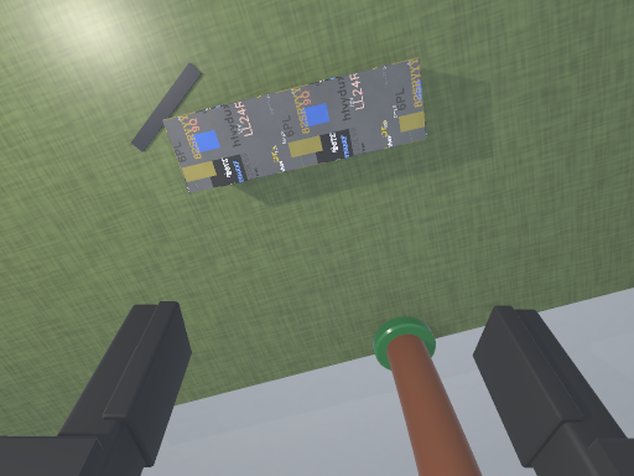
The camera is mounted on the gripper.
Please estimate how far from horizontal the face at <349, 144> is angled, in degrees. 0°
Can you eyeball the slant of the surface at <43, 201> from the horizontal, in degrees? 0°
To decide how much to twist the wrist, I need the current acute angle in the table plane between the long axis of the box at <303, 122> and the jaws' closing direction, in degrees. 14°
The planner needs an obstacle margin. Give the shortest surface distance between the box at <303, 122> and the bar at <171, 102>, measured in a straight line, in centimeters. 1.4 cm
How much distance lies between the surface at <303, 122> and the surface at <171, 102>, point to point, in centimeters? 16.8 cm
